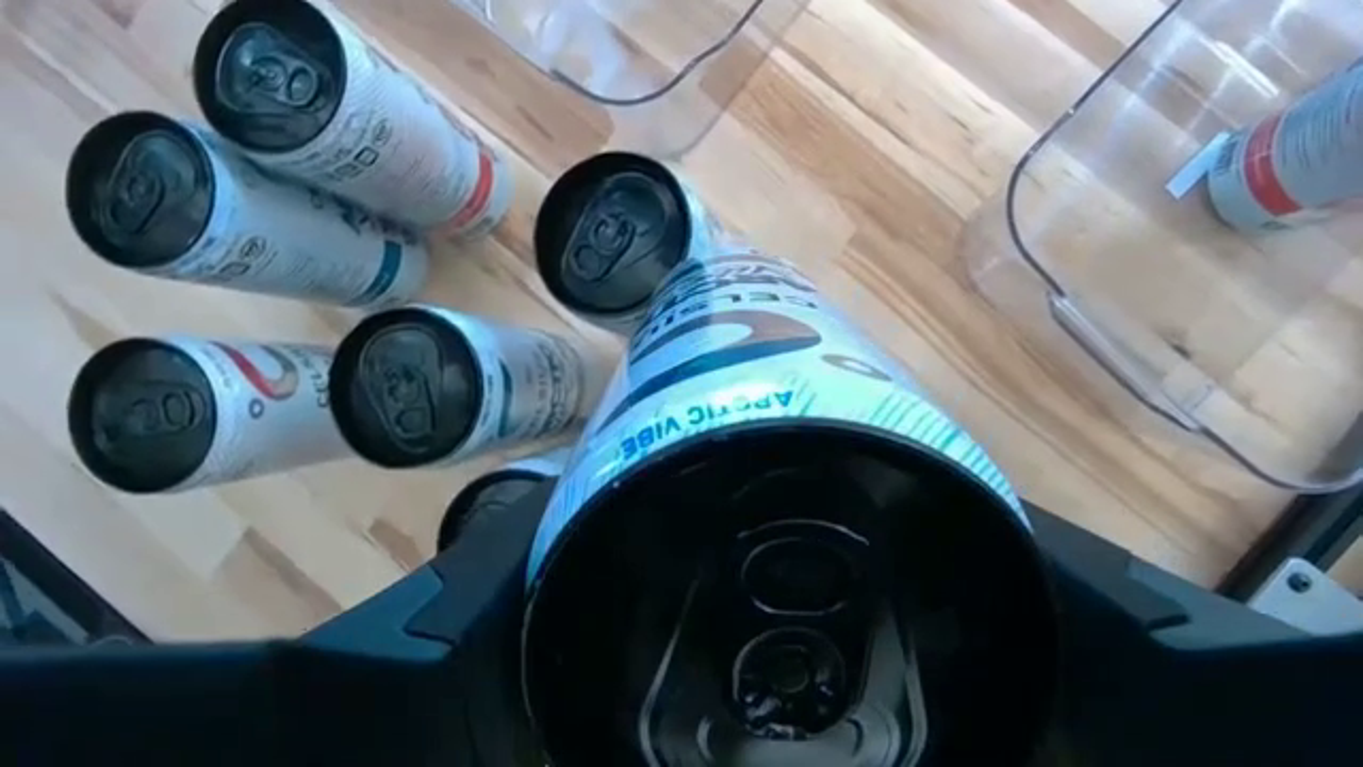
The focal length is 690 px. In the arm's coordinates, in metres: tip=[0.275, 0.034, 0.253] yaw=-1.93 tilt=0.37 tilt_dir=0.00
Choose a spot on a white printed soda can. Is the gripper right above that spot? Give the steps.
White printed soda can: at (789, 531)
Spot straight below the gripper: (760, 500)
Offset right in the image ~ 0.004 m
Offset up in the image ~ 0.004 m
Image right, in the arm's axes = (cos(yaw), sin(yaw)) = (cos(-1.93), sin(-1.93)) = (-0.352, -0.936)
Image up, in the arm's axes = (-sin(yaw), cos(yaw)) = (0.936, -0.352)
Move = offset right * image right + offset up * image up = 0.004 * (-0.352, -0.936) + 0.004 * (0.936, -0.352) = (0.002, -0.005) m
New position = tip + move = (0.275, 0.034) + (0.002, -0.005) = (0.277, 0.029) m
Length of the move = sqrt(0.002**2 + (-0.005)**2) = 0.005 m
Lined up (within 0.02 m)? 0.005 < 0.02, so yes
